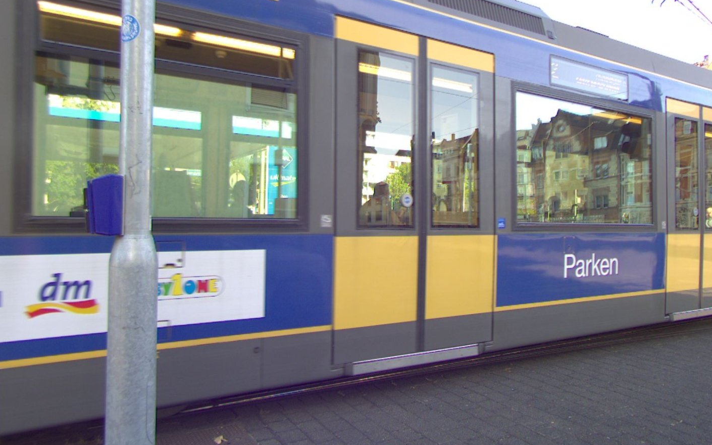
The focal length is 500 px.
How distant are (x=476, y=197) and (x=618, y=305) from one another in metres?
2.32

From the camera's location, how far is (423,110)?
172 inches

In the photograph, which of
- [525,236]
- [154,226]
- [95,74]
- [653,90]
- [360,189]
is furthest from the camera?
[653,90]

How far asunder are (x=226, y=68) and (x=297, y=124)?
0.55m

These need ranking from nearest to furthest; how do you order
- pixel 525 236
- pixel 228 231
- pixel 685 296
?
pixel 228 231
pixel 525 236
pixel 685 296

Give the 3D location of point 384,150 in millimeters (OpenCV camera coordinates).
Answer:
(199, -500, 3596)

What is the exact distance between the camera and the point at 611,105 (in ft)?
16.6

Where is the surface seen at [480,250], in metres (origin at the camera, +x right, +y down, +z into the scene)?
(1.03, 0.22, 4.12)

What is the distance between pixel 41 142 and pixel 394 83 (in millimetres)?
2257

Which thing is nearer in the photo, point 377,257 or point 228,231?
point 228,231

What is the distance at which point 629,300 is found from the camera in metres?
5.29

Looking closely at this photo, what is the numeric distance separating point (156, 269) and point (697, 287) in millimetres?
6164

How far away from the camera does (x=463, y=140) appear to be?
4.04m

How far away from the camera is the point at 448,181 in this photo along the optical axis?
3.98m

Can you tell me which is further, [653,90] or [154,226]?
[653,90]

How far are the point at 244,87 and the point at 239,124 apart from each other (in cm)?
24

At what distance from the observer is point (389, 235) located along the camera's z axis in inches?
144

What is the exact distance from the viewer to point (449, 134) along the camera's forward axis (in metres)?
3.96

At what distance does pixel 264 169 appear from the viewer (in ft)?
10.3

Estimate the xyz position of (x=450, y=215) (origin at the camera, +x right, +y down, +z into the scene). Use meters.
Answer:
(0.74, -0.05, 3.94)

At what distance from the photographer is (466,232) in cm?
409

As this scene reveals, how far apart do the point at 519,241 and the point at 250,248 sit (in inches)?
96.6

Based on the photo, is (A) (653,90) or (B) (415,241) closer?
(B) (415,241)
